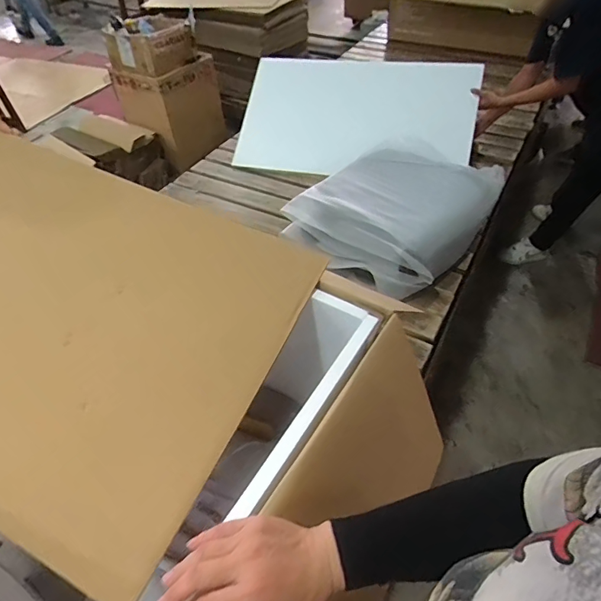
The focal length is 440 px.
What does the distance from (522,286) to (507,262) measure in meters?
0.144

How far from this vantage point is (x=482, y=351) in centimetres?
189.0

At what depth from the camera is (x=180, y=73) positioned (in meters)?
2.535

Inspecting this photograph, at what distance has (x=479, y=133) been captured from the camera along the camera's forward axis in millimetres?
1924

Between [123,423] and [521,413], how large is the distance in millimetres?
1498

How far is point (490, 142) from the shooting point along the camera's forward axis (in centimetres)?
193.4

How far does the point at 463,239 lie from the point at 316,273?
98.6cm

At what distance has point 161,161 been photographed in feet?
8.900

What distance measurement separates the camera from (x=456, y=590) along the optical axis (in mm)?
295

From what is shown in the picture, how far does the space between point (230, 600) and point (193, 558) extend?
5.2 centimetres

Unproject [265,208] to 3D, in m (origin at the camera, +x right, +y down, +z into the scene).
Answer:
(-0.130, -0.340, 1.631)

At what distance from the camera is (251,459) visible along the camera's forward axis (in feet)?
2.782

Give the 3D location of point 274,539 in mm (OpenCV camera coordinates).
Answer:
(-23, 218, 403)

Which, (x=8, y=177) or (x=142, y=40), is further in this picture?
(x=142, y=40)

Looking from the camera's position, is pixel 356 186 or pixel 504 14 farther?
pixel 504 14

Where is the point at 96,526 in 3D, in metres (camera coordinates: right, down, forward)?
(-0.247, 0.274, 0.535)

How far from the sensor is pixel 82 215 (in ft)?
2.613

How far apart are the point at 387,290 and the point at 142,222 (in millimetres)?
730

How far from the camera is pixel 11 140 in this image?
87.3cm

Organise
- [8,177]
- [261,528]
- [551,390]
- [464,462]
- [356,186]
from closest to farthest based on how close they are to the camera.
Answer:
[261,528] → [8,177] → [356,186] → [464,462] → [551,390]

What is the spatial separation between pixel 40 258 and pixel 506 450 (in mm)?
1530

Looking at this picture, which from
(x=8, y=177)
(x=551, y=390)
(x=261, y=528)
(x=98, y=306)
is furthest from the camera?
(x=551, y=390)
